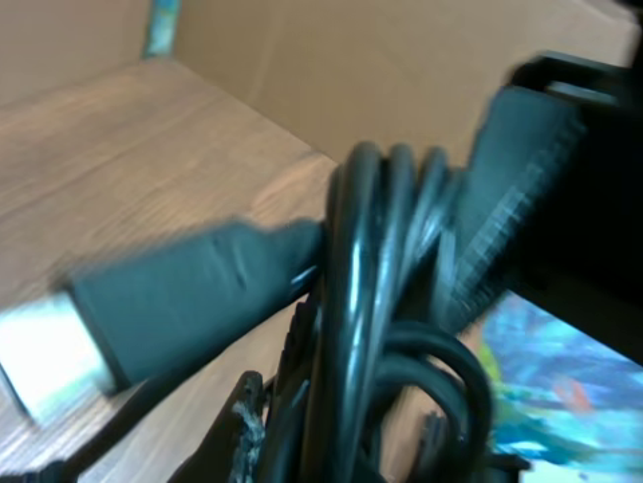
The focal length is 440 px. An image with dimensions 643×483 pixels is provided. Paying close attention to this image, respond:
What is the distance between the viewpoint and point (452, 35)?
2.243 feet

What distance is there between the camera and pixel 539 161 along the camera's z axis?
0.338ft

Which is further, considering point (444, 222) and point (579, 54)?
point (579, 54)

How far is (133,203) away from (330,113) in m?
0.411

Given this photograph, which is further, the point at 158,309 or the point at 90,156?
the point at 90,156

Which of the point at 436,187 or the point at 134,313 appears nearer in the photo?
the point at 134,313

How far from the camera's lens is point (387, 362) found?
0.279 ft

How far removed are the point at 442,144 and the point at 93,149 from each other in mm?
579

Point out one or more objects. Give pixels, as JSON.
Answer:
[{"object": "cables", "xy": [359, 269]}, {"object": "silver-tipped plug", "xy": [42, 352]}]

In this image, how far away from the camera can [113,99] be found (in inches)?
28.74

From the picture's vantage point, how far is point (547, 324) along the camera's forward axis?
90.6 centimetres

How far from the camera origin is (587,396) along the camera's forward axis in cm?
95.8

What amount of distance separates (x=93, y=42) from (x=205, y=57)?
0.222 m

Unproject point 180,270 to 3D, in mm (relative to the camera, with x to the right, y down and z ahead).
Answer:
(-24, 5, 73)

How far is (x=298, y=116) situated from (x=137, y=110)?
0.301m

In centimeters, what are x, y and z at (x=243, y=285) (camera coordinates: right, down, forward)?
(-1.4, 0.8, 7.6)

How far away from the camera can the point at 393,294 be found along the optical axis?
76mm

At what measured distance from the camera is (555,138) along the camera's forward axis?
10.5 cm
